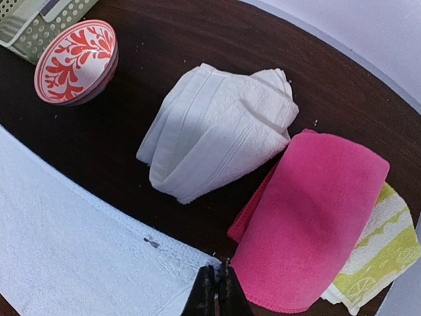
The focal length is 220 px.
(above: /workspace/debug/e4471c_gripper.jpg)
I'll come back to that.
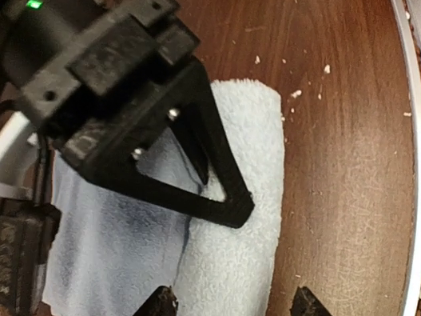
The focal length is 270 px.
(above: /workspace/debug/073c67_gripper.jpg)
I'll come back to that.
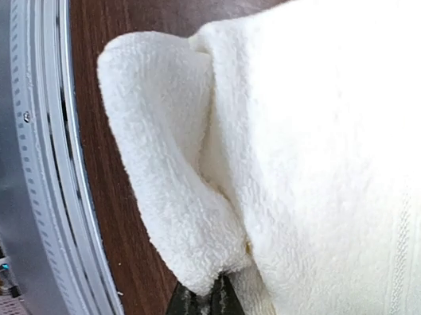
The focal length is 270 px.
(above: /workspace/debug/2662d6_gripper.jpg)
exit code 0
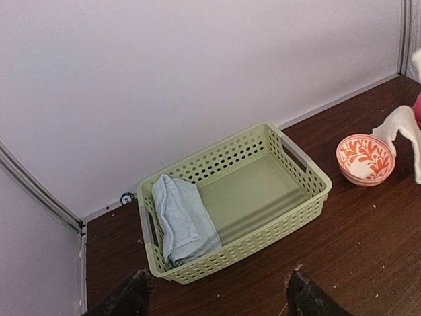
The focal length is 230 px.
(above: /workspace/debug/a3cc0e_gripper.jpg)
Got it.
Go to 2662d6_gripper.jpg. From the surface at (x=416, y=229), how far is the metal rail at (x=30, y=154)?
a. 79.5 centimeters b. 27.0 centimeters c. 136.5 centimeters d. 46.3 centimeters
b
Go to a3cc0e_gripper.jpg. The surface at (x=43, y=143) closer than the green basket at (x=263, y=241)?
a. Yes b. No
b
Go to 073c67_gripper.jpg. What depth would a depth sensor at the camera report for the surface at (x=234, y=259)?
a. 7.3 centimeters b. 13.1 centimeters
b
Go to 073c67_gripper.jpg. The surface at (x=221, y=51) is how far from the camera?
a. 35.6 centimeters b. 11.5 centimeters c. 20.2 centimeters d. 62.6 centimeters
c
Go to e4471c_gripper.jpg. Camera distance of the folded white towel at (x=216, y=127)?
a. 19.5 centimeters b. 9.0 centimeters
a
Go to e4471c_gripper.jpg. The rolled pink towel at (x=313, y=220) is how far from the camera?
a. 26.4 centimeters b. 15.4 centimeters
b
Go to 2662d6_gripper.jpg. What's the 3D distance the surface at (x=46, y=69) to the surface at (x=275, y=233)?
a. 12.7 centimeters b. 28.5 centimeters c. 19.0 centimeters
c
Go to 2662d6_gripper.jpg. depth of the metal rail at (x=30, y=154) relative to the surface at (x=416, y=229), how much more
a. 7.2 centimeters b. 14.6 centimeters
b
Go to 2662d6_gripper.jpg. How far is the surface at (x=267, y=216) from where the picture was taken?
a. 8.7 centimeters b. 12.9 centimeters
a
